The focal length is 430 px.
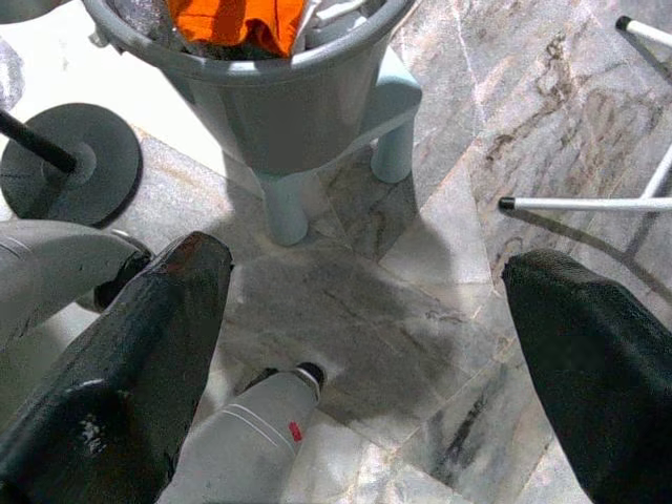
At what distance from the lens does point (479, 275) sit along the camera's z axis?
2.805 ft

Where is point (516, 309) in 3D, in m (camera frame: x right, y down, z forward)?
(0.040, 0.013, 0.095)

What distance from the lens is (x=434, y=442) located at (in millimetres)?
813

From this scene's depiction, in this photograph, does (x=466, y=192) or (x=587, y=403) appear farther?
(x=466, y=192)

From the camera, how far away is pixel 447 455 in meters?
0.81

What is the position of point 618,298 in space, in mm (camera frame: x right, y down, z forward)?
(46, 8, 70)

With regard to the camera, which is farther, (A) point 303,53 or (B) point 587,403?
(A) point 303,53

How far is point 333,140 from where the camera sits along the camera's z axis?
20.33 inches

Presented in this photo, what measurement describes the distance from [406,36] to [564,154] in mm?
426

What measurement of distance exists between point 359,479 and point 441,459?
16.1 centimetres

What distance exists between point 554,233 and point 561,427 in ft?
2.92

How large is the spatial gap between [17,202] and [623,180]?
1.26 metres

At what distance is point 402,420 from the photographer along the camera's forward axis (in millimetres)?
817

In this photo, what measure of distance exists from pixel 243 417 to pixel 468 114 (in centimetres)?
80.6

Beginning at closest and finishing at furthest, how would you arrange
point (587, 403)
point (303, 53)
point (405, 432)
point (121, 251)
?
point (587, 403)
point (303, 53)
point (121, 251)
point (405, 432)

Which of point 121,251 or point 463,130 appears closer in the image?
point 121,251

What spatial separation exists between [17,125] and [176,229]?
316mm

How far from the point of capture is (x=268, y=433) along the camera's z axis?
0.29m

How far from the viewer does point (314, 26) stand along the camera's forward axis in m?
0.35

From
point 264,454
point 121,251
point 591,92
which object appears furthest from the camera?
point 591,92

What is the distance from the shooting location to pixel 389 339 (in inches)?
32.93

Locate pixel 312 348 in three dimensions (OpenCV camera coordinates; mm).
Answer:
(-53, 190, 832)

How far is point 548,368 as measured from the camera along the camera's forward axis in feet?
0.27
